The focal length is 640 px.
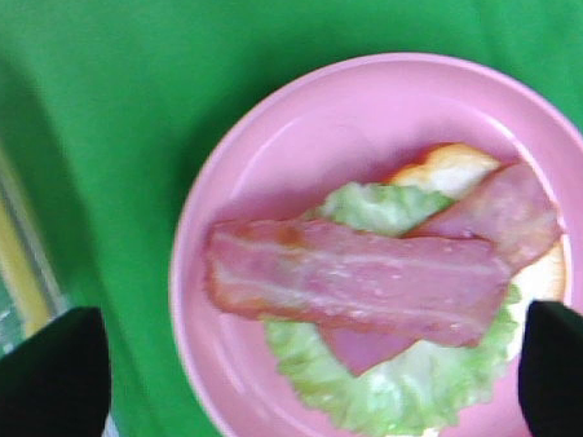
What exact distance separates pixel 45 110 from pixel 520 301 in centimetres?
23.0

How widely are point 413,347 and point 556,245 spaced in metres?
0.084

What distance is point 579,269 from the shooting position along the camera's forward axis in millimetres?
311

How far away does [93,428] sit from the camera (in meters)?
0.115

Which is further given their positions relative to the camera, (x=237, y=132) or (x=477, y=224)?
(x=477, y=224)

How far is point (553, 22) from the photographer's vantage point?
31.1cm

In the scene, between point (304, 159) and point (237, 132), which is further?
point (304, 159)

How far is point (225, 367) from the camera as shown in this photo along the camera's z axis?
28.9 cm

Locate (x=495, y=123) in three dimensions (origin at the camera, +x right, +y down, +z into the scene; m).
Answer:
(0.096, -0.045, 0.296)

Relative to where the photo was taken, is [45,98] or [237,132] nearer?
[237,132]

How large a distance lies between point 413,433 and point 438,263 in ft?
0.255

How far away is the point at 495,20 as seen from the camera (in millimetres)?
307

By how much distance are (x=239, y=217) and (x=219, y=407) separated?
0.082 metres

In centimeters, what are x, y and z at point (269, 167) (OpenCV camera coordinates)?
(-1.0, -2.3, 29.0)

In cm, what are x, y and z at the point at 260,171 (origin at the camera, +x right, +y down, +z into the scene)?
(-1.4, -2.2, 29.0)

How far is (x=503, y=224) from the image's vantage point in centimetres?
28.6

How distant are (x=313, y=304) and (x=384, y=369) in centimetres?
4.5

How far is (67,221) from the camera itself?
28.9cm

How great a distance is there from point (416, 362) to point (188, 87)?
161 mm

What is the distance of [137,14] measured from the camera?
0.284 metres

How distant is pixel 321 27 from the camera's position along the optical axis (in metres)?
0.296
